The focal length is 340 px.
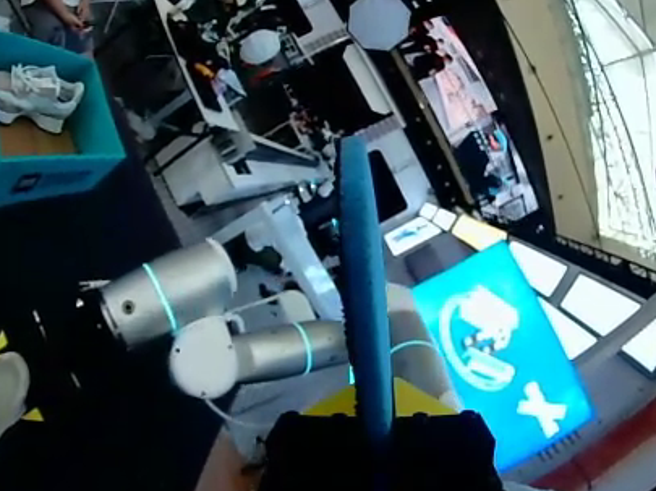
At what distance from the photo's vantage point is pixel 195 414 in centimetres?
68.1

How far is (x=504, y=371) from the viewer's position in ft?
4.46

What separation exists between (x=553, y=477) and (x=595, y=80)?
5726 millimetres

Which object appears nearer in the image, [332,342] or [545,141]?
[332,342]

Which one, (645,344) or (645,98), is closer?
(645,344)

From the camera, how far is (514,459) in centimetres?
122.3

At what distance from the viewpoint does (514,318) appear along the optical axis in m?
1.40

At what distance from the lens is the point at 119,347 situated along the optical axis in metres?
0.37

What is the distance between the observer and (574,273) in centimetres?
327.0

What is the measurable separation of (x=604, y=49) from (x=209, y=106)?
5.67 m

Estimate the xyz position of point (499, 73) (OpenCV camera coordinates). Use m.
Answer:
(3.131, -3.317, 5.326)

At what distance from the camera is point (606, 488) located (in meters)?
1.13

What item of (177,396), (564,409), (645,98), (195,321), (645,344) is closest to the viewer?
(195,321)

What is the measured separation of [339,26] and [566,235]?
6.19 meters

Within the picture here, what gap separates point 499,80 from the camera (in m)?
5.40

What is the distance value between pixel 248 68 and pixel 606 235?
22.315 feet

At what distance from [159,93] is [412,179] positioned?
17.584 feet

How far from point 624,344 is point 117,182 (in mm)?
2431

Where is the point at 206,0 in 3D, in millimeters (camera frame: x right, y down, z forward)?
(-956, -1725, 1895)

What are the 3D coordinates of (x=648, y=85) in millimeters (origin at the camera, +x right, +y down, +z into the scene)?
(4471, -2406, 2869)

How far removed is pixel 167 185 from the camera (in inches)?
100.23

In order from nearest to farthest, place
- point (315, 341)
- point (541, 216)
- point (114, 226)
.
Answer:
point (315, 341)
point (114, 226)
point (541, 216)

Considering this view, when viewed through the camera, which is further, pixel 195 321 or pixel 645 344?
pixel 645 344
